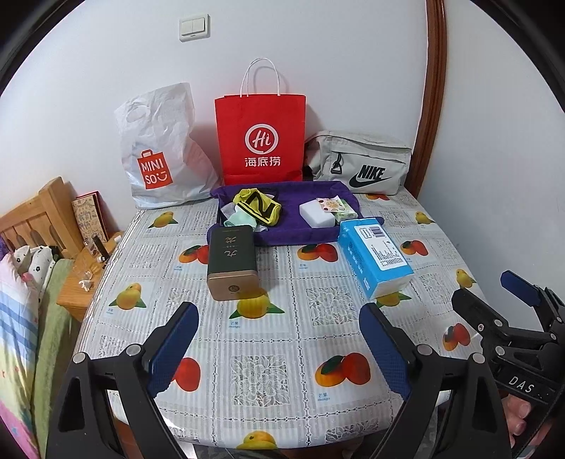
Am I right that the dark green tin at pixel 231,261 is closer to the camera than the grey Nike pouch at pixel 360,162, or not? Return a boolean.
True
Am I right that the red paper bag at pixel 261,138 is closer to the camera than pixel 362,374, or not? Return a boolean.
False
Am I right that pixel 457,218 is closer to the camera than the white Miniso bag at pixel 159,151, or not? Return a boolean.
False
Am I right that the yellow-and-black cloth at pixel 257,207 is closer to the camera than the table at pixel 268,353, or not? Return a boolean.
False
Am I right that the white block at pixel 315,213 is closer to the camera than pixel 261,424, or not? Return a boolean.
False
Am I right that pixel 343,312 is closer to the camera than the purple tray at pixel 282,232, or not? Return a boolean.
True
